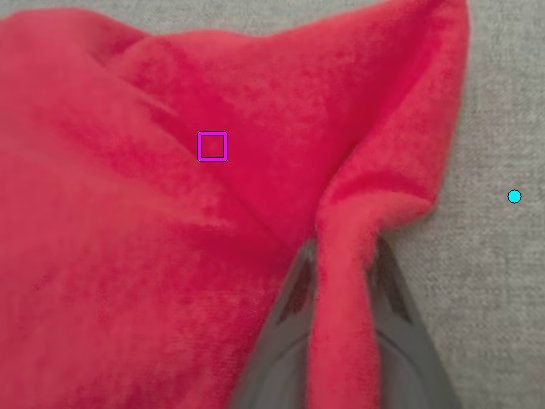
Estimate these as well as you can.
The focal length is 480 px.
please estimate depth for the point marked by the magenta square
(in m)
0.110 metres
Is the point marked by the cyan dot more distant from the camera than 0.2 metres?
No
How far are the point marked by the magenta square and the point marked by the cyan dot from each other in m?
0.066 metres
